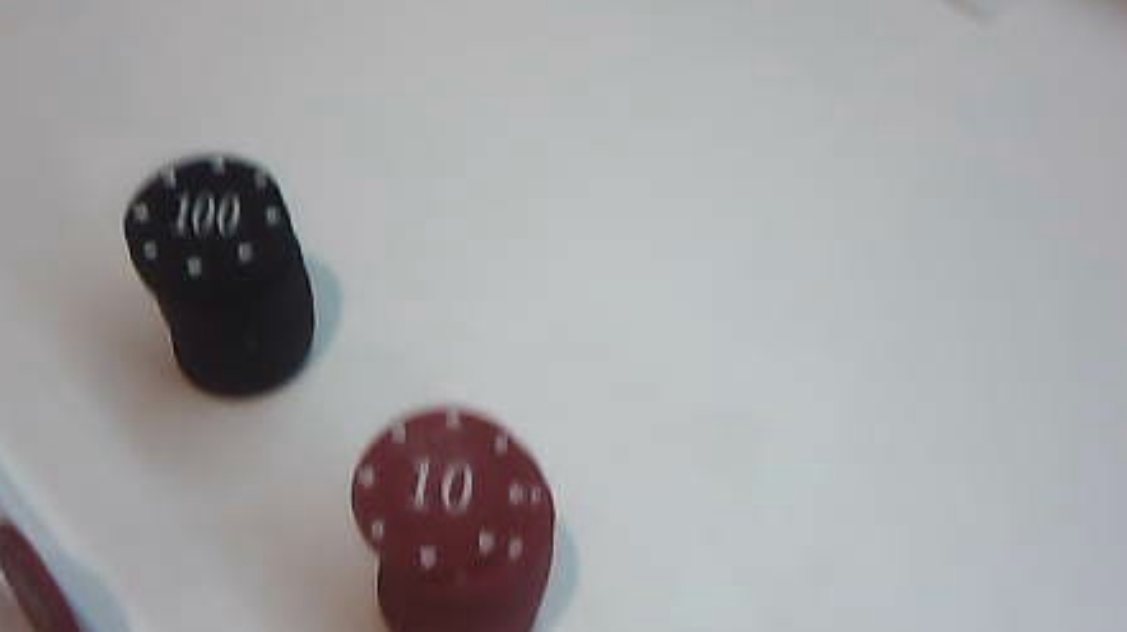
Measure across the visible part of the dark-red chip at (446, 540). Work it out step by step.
Real size ~ 3.7 cm
Opposite edges: (380, 559), (552, 510)
Apparent size = sqrt((552 - 380)**2 + (559 - 510)**2) = 179 px
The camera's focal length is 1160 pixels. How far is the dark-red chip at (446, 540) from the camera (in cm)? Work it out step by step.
Depth = focal length * real size / apparent size = 1160 * 3.7 / 179 = 24.0 cm
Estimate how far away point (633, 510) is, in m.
0.298
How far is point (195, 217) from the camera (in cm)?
28.3
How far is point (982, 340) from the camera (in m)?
0.326
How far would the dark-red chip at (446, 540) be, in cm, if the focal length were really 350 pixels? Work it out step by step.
Depth = focal length * real size / apparent size = 350 * 3.7 / 179 = 7.2 cm
